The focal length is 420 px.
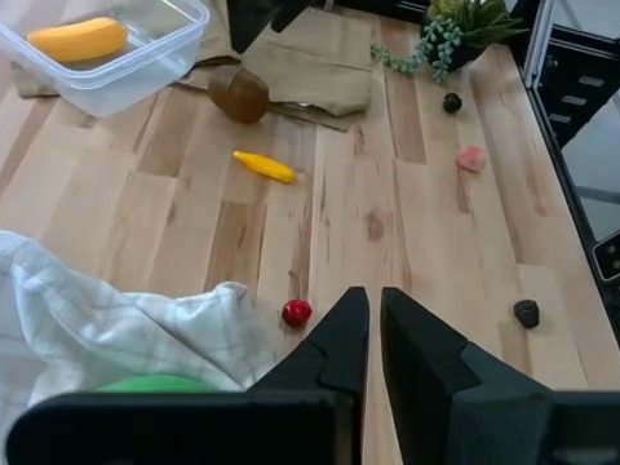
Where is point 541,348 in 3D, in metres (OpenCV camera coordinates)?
(0.222, 0.111, 0.382)

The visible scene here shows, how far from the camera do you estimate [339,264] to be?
1.293ft

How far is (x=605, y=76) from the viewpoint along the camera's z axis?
0.698m

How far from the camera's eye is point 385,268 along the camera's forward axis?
1.311ft

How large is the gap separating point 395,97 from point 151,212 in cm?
33.6

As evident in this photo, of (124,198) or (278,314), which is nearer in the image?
(278,314)

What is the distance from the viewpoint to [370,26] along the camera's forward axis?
616 millimetres

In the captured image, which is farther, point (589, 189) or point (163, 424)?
point (589, 189)

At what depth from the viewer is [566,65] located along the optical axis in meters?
0.690

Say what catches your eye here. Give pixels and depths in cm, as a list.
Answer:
- yellow banana (79,38): 44.8 cm

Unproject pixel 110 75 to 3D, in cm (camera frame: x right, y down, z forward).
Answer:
(-17.6, -13.9, 38.4)

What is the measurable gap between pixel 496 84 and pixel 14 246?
2.002 feet

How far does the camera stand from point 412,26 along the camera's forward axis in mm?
642

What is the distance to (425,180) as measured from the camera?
0.472 meters

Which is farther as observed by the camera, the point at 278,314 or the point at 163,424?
the point at 278,314

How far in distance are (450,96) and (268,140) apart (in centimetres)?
25.2

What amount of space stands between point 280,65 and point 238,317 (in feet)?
1.147

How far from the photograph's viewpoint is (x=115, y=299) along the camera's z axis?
11.94 inches
